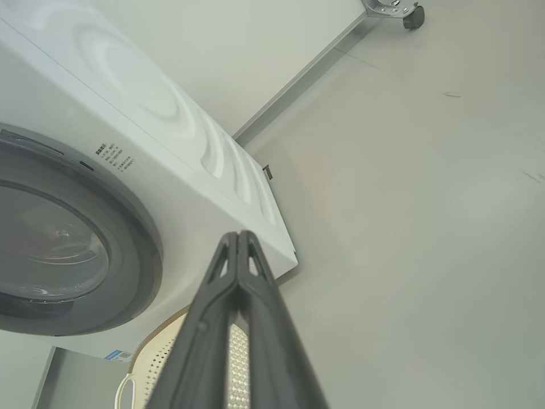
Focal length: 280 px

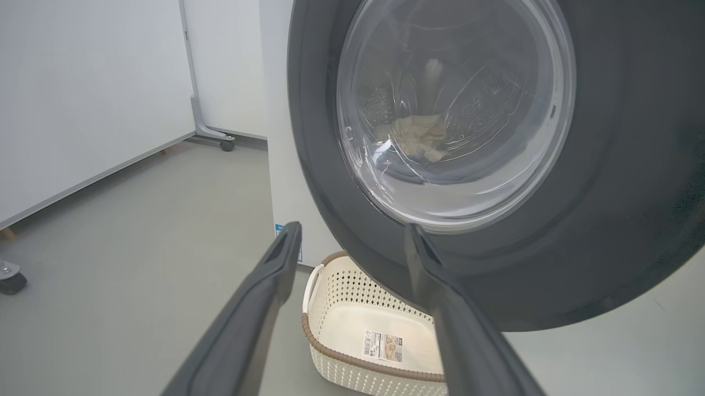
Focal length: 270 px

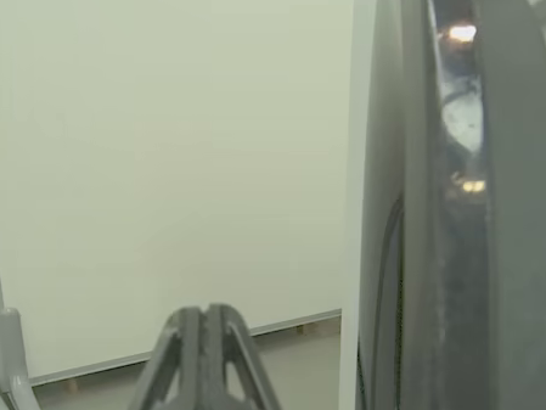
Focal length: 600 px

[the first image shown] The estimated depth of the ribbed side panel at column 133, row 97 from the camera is 43.2 centimetres.
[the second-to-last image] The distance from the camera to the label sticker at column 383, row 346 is 53.5 centimetres.
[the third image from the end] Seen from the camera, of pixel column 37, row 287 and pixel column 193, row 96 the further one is pixel column 193, row 96.
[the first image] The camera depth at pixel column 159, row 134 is 43.4 centimetres.
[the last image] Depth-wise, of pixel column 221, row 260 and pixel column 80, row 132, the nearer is pixel column 80, row 132.
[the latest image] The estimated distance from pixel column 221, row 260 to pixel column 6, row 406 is 52.0 centimetres.
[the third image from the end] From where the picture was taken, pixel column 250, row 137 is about 113.7 centimetres away.
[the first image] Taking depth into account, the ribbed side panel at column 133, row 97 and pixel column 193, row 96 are 55.4 centimetres apart.
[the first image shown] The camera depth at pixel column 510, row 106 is 54.8 centimetres.
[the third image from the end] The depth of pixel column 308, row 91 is 104.8 centimetres.
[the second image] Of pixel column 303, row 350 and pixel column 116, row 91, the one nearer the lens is pixel column 303, row 350.
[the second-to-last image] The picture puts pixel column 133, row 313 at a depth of 56.8 centimetres.
